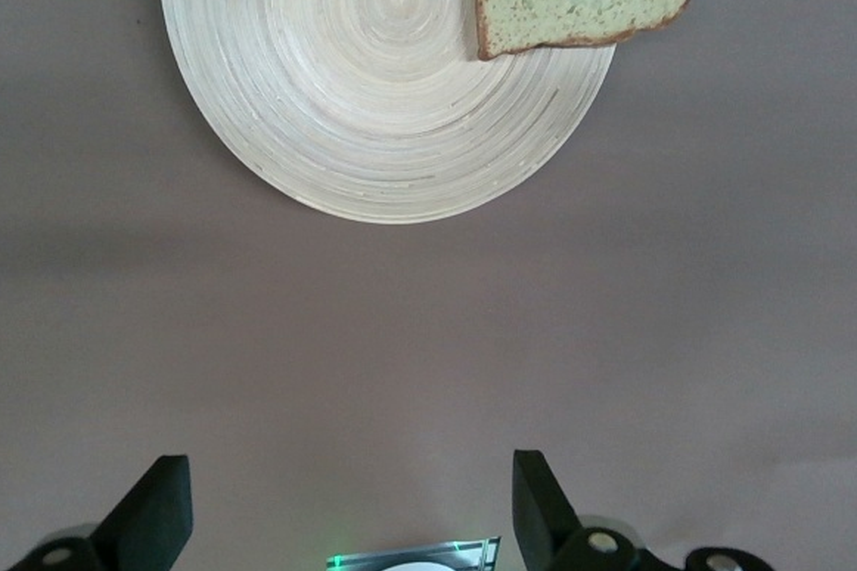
Input: Before approaching the plate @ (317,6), how far must I move horizontally and vertically to be lined up, in cm?
Output: Left by 3.8cm; up by 20.4cm.
Input: Tell me how much farther the gripper must advance to line up with the plate. (Unit: cm)
Output: 23.3cm.
